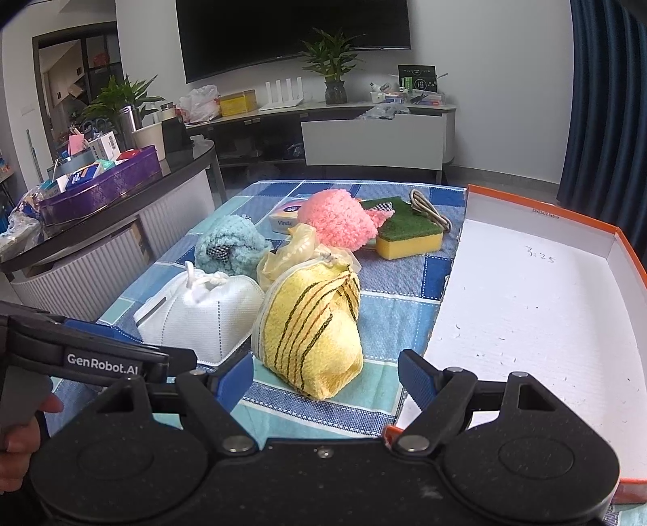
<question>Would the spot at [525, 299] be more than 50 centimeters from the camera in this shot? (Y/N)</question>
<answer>N</answer>
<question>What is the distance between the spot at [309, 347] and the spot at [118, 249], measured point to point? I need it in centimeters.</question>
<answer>around 53.1 centimeters</answer>
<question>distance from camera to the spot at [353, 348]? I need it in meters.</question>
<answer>around 0.179 meters</answer>
